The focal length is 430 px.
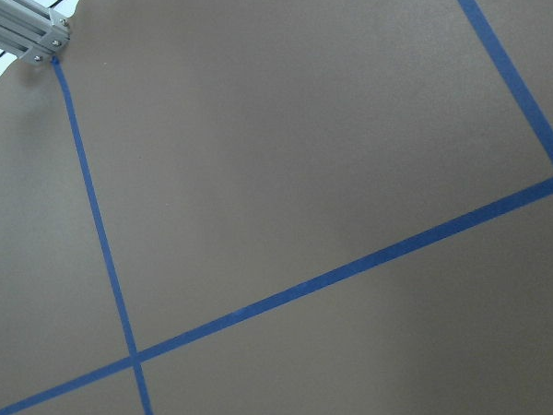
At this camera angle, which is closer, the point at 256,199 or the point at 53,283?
the point at 256,199

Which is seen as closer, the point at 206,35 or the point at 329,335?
the point at 329,335

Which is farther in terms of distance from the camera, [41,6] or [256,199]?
[41,6]

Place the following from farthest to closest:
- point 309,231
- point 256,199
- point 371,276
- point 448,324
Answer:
1. point 256,199
2. point 309,231
3. point 371,276
4. point 448,324

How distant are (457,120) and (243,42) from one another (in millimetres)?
206

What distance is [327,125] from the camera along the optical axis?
35.2 centimetres

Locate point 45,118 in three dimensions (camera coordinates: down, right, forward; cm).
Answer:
(-10.7, -27.7, 50.8)

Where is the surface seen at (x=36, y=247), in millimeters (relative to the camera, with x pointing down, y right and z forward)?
(46, -278, 492)

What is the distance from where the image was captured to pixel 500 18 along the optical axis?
304 millimetres

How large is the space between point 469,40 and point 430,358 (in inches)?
9.16

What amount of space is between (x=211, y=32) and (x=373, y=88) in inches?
6.97

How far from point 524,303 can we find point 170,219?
30.2 cm

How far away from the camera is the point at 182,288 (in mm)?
399

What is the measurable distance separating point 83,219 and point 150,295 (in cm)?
12.5

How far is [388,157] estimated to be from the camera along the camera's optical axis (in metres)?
0.33

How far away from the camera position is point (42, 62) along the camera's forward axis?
1.692 feet

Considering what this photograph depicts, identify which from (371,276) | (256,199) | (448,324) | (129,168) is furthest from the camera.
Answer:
(129,168)

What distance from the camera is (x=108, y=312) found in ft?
1.43

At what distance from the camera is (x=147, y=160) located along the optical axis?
17.05 inches

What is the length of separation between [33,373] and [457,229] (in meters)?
0.47

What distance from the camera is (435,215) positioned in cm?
31.0

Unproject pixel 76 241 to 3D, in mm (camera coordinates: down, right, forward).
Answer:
(37, -219, 466)

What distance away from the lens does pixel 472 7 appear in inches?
12.30
